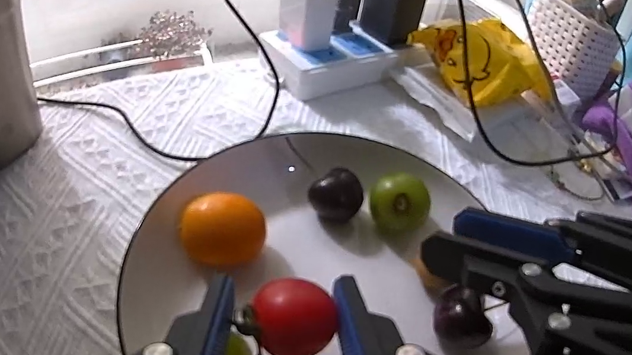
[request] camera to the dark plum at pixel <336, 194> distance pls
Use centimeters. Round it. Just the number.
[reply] 17
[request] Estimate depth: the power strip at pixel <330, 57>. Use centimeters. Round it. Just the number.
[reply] 26
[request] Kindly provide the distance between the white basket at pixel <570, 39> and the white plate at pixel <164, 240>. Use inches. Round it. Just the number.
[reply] 16
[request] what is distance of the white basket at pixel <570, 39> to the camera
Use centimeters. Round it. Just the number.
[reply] 26
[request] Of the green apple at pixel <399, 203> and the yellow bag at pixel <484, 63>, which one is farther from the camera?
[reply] yellow bag
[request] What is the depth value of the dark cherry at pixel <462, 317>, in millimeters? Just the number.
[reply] 128
